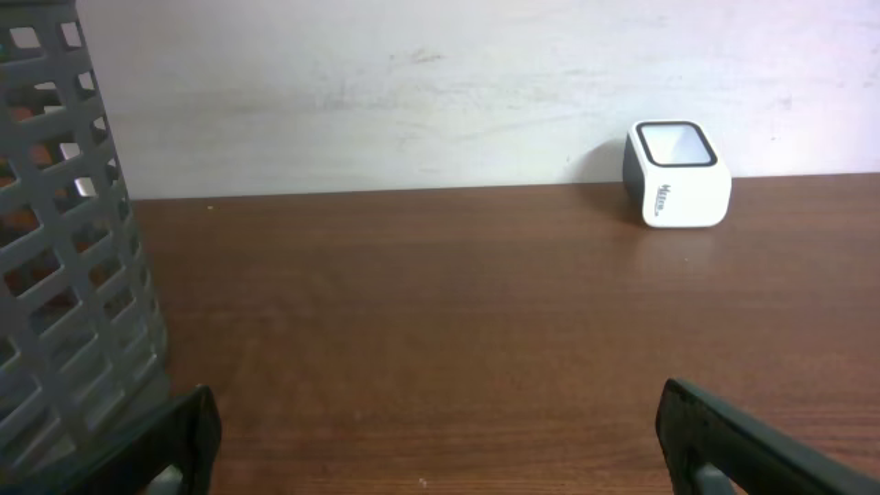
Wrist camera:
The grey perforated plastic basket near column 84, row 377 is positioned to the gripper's left.
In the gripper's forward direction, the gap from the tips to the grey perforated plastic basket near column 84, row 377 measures 11 centimetres.
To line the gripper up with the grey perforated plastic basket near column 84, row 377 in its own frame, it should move 20 centimetres to the left and 10 centimetres down.
